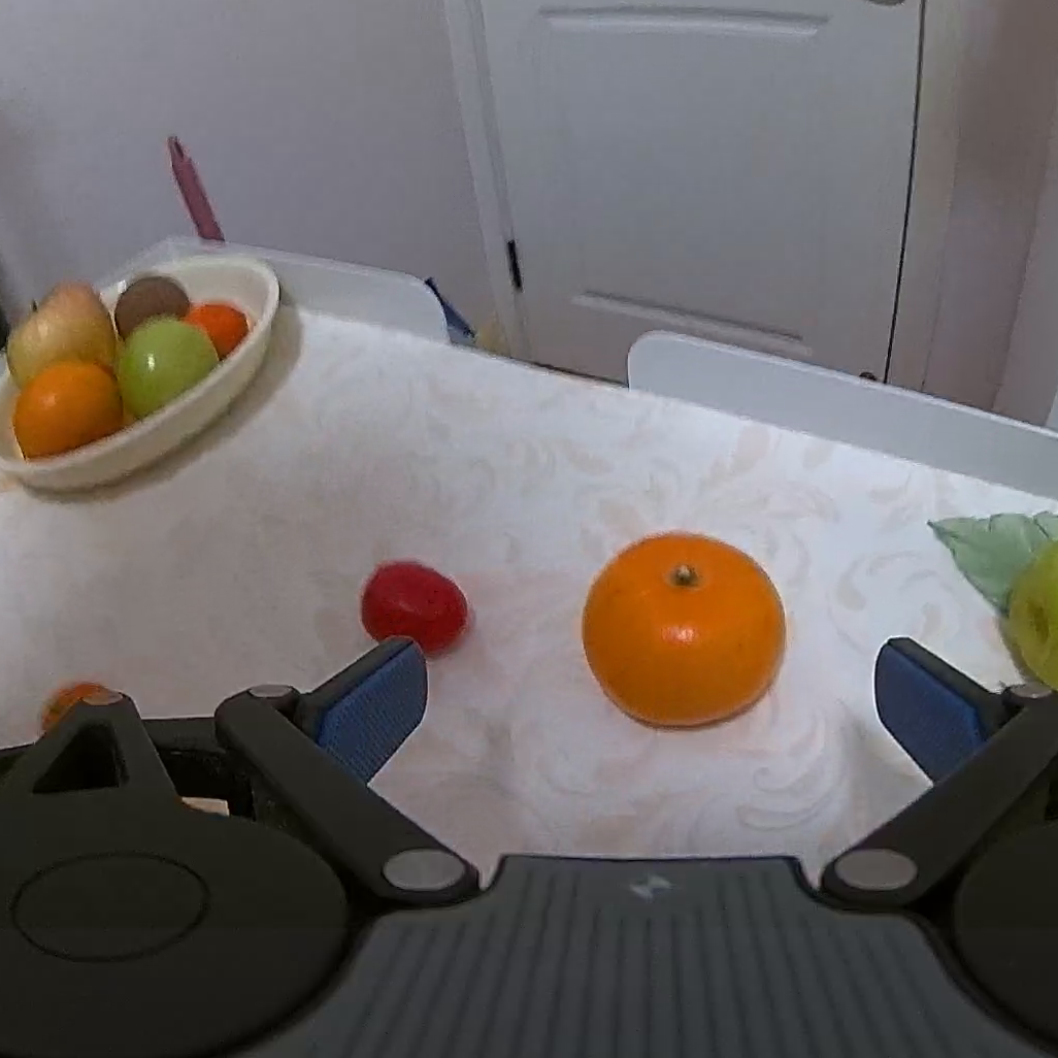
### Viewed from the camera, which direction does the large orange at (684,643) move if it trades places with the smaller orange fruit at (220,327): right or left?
left

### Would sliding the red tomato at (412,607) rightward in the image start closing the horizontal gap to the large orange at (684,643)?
yes

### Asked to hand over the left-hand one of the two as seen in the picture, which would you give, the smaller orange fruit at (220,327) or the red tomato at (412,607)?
the smaller orange fruit

